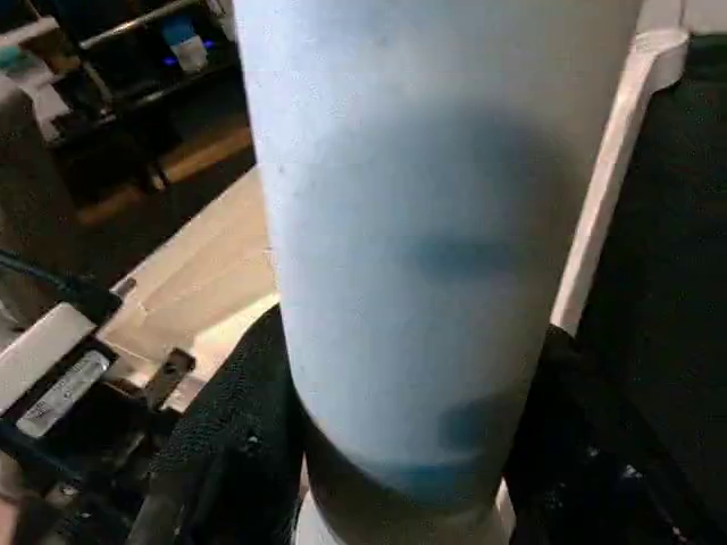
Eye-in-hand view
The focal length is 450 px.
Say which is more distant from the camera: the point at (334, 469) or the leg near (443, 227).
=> Probably the point at (334, 469).
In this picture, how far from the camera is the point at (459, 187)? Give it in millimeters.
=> Estimated at 46 millimeters.
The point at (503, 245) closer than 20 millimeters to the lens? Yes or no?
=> No
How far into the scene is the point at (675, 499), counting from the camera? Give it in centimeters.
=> The depth is 5.4 centimeters.
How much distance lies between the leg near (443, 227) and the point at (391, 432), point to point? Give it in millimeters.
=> roughly 33 millimeters
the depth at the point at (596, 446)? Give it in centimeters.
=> Looks like 6.1 centimeters.
